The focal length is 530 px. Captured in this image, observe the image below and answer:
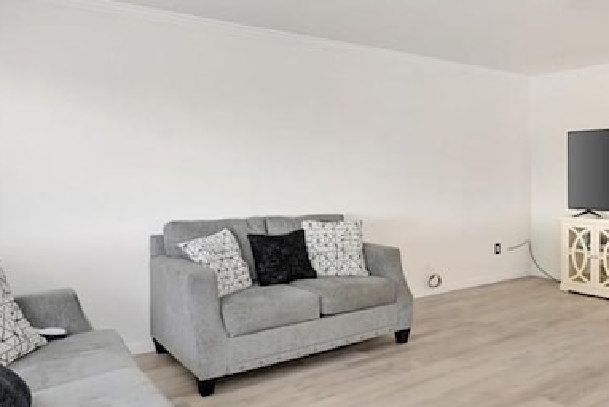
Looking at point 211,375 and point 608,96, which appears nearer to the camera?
point 211,375

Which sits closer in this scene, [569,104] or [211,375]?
[211,375]

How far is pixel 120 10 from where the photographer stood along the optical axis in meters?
3.61

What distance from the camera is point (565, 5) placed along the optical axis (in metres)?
3.22

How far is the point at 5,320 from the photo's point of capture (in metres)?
2.42

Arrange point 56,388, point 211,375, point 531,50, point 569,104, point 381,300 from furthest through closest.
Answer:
point 569,104, point 531,50, point 381,300, point 211,375, point 56,388

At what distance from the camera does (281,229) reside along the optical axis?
3.98 meters

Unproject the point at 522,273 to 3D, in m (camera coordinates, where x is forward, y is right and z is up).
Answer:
(5.89, 2.52, -0.81)

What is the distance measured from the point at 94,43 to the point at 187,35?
0.61 m

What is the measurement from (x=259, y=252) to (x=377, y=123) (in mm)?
1799

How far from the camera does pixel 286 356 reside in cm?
328

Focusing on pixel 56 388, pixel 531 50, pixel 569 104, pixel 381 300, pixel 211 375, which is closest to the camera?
pixel 56 388

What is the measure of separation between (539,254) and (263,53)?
3875mm

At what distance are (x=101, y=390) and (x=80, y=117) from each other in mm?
2109

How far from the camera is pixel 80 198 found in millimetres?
3621

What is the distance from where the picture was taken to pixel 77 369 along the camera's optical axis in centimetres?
225

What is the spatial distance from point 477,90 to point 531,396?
347 centimetres

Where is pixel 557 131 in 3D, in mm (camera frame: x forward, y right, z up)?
(5548, 2839, 802)

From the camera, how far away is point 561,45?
4.29 metres

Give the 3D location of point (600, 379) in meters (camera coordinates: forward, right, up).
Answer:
(2.97, 1.74, -1.03)

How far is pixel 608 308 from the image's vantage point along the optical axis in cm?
444

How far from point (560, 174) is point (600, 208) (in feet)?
2.61

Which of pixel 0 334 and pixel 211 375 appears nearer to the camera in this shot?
pixel 0 334
